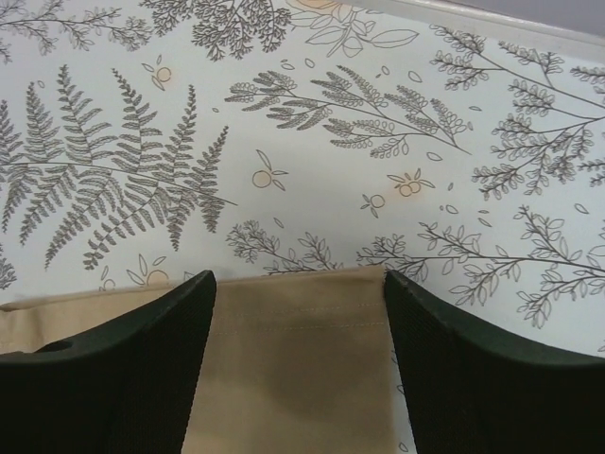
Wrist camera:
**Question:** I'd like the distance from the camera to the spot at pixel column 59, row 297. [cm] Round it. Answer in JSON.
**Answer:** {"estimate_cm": 17}

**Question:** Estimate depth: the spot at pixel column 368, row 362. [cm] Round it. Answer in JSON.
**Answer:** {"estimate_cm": 15}

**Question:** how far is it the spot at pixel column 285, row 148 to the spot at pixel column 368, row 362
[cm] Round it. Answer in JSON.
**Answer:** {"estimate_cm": 10}

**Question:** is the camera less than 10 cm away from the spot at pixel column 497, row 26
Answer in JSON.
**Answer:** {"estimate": false}

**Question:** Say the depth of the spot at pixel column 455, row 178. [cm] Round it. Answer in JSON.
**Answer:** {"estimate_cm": 16}

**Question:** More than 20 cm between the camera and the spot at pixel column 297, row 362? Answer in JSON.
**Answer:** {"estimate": false}

